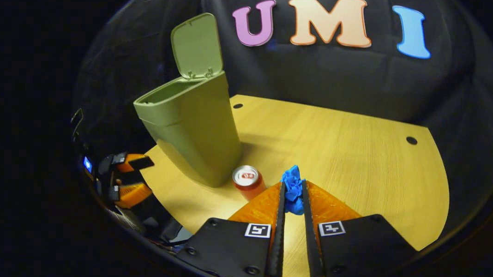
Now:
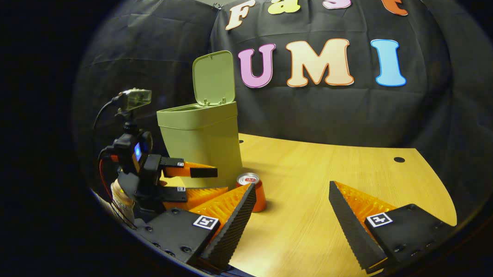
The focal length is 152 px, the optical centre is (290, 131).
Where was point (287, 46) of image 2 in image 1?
[290, 2]
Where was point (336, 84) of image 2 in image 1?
[349, 44]
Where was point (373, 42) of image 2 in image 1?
[395, 8]
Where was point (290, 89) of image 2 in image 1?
[294, 47]
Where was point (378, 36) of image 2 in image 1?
[401, 3]
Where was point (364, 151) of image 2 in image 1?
[375, 123]
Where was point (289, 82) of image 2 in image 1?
[293, 39]
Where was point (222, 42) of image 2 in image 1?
[214, 4]
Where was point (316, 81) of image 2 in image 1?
[326, 40]
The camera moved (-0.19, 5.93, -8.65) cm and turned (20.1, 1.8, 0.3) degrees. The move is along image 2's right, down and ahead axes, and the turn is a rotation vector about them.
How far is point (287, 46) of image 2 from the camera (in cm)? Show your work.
Same point in image 1: (290, 2)
Lens distortion: too large to triangulate
Depth ≈ 73.7 cm
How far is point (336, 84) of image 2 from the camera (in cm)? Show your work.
Same point in image 1: (349, 44)
Lens distortion: too large to triangulate
Depth ≈ 70.1 cm
